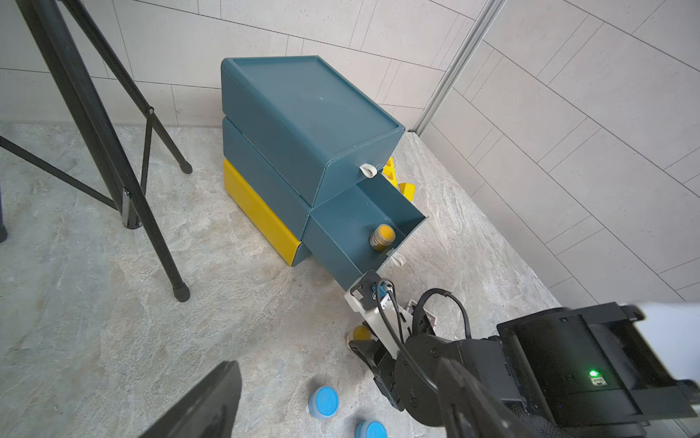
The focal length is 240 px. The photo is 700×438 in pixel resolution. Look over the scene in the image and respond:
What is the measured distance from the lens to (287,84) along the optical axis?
12.19 inches

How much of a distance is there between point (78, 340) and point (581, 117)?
952mm

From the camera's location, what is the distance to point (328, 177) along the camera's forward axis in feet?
0.92

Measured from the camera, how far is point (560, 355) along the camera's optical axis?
17.3 cm

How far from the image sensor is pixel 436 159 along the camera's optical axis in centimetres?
82.5

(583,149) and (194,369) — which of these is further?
(583,149)

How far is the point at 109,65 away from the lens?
0.25m

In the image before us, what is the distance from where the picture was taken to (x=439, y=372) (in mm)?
91

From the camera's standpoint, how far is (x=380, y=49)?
1.998 feet

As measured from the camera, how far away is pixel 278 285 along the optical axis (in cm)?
39.8

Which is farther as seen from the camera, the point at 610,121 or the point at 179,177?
the point at 610,121

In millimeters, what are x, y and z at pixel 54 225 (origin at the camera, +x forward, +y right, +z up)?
(337, -395, 6)

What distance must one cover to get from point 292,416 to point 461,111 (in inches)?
32.89

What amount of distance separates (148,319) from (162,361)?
0.182 ft

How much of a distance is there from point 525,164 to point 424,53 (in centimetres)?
39.2

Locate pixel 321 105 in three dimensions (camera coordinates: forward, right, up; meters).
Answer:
(0.309, -0.024, 0.147)

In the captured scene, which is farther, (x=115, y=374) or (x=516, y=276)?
(x=516, y=276)

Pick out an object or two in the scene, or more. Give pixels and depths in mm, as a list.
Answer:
- yellow bottom drawer (261, 213): 403 mm
